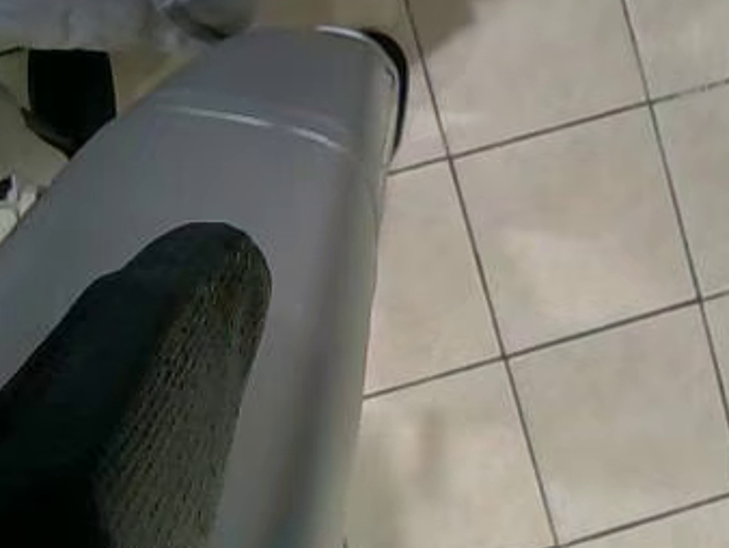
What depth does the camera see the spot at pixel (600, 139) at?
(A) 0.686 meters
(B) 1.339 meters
A
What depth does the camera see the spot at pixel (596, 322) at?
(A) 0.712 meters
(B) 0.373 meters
A
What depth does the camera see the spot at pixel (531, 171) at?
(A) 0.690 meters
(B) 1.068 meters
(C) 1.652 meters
A
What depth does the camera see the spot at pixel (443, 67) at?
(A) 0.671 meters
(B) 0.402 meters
A
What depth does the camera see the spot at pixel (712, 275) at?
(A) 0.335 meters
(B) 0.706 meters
B
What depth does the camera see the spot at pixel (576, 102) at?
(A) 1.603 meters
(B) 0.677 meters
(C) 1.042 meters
B
